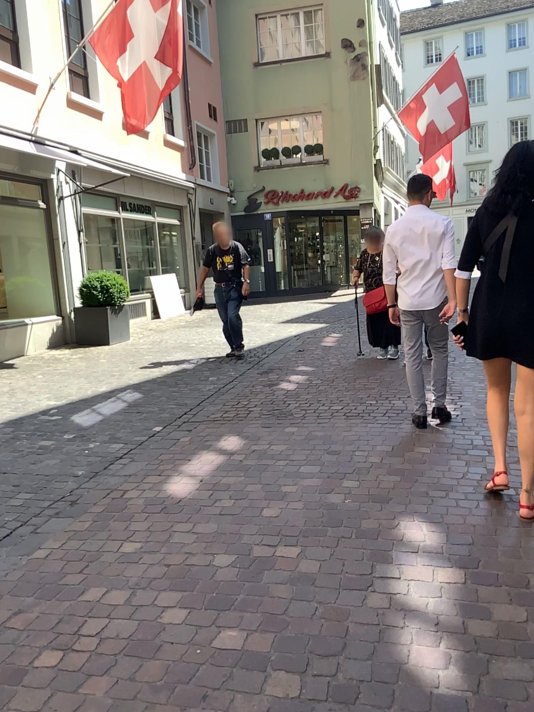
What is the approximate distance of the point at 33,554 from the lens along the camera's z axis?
299 centimetres

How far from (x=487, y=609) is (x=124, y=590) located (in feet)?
4.56

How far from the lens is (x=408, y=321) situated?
4583mm

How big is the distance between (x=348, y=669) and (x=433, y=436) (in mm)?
2558

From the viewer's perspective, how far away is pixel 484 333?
3.02 metres

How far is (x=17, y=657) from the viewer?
7.25ft

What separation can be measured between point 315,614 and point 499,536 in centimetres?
103

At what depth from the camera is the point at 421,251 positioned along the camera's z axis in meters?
4.42

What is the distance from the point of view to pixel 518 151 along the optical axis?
2.79 meters

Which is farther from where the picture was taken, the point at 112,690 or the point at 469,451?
the point at 469,451

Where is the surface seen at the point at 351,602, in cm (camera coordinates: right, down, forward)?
(31, 91, 241)

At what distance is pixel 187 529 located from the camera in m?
3.12

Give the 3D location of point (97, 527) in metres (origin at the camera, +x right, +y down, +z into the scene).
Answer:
(-0.85, 0.86, 3.24)

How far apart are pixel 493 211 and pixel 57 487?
285 cm

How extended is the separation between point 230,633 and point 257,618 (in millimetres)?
126

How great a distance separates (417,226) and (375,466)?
1680mm

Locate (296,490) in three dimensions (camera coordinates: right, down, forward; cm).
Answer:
(16, 74, 354)

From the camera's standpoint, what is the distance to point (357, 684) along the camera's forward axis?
1.96 meters

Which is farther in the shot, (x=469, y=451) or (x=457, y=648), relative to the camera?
(x=469, y=451)

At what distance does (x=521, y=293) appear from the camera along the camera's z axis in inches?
113
